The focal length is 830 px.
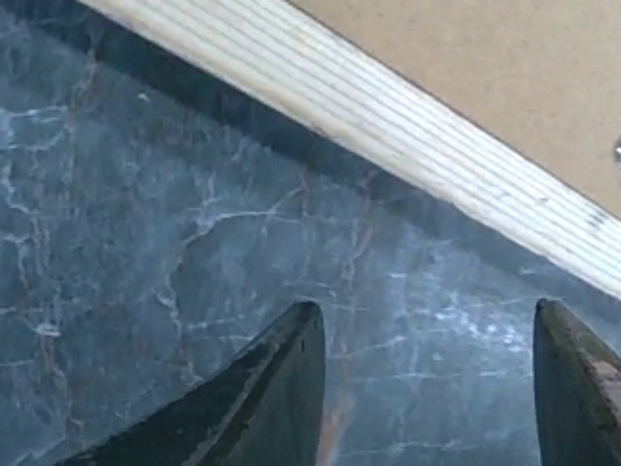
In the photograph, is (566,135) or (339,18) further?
(566,135)

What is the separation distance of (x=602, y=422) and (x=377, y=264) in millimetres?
91

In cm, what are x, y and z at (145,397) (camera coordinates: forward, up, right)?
(16.3, -3.1, -3.0)

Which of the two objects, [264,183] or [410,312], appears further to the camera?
[410,312]

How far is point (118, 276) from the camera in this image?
0.500ft

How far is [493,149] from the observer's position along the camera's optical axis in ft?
0.505

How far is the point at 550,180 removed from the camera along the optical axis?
162mm

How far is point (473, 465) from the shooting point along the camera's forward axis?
0.208 meters

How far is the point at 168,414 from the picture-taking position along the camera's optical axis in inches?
3.75

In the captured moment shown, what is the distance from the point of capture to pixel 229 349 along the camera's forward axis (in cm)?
16.7

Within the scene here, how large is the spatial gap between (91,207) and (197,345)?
3.4 centimetres

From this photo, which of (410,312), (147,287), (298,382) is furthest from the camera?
(410,312)

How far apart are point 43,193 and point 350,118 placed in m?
0.051

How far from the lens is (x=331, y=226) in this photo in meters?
0.167

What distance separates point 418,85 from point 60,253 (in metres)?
0.069

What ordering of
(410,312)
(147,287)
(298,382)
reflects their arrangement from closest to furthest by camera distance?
(298,382), (147,287), (410,312)

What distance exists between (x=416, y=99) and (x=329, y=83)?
0.70 inches

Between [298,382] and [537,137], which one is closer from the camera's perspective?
[298,382]

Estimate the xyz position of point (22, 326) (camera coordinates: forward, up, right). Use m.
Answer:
(0.148, -0.016, -0.048)

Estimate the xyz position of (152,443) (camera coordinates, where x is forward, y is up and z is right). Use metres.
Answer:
(0.089, -0.022, -0.016)

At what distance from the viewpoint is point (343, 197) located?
16.6cm

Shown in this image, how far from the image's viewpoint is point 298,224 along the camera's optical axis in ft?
0.538

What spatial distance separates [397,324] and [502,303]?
2.9 centimetres
